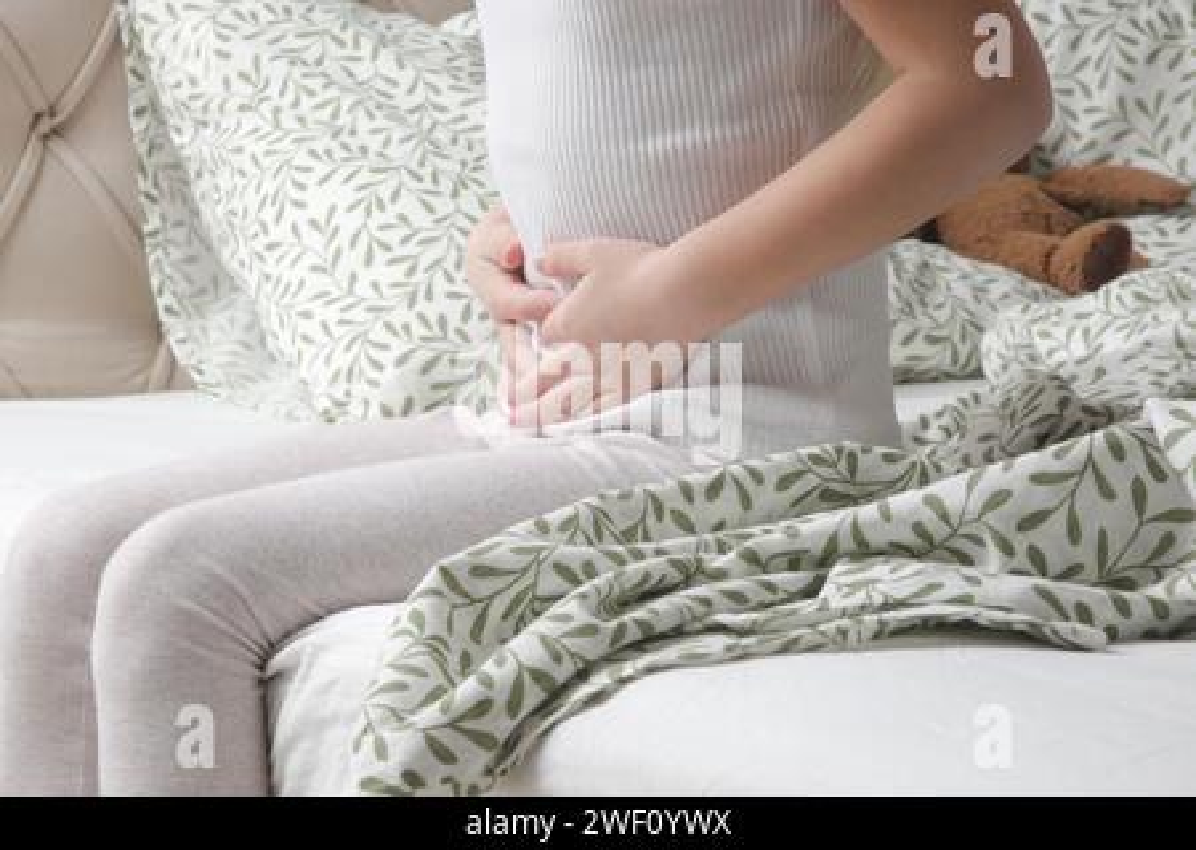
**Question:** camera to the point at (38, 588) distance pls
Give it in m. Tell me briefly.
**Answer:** Maybe 1.80m.

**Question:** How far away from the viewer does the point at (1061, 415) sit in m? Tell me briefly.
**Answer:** Estimated at 1.94m.

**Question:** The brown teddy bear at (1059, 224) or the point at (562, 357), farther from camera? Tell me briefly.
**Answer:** The brown teddy bear at (1059, 224).

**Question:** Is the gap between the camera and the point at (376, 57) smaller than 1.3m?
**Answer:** No.

